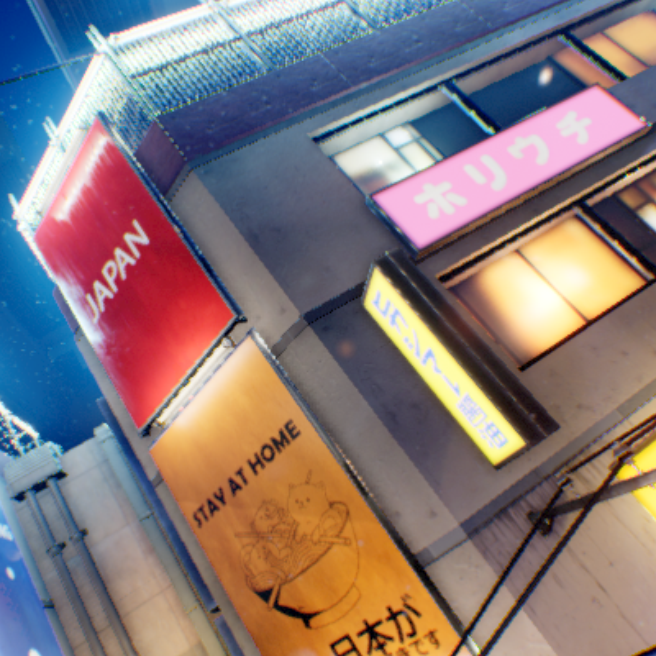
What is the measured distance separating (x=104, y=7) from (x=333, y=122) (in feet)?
47.4

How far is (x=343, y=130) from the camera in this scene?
842 cm

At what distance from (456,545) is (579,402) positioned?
7.50 feet

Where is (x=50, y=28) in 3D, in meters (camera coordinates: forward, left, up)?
(17.32, 9.17, 9.76)

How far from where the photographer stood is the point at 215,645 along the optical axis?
9.78 m

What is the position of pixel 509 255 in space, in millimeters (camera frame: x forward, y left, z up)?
(8149, -2680, 1061)

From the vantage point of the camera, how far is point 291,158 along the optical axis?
25.8 ft

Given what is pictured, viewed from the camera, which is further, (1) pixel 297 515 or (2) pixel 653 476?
(1) pixel 297 515

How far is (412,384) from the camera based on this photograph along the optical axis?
624 cm

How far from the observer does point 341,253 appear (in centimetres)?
709

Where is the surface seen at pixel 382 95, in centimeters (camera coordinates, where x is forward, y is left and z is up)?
(869, -84, 366)

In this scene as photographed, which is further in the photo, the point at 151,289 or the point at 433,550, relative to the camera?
the point at 151,289

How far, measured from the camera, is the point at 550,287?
7918mm

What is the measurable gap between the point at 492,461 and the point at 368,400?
150 cm

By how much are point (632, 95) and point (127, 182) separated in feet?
27.1

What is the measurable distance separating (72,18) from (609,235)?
18231mm

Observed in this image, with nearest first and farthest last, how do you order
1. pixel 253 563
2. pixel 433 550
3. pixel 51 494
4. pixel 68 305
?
pixel 433 550
pixel 253 563
pixel 68 305
pixel 51 494

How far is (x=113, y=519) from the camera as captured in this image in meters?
10.8

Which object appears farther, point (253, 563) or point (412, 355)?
point (253, 563)

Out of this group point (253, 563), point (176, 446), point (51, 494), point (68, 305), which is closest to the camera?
point (253, 563)

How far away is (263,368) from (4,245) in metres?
22.6

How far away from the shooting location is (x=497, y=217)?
7655 millimetres

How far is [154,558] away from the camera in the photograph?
414 inches
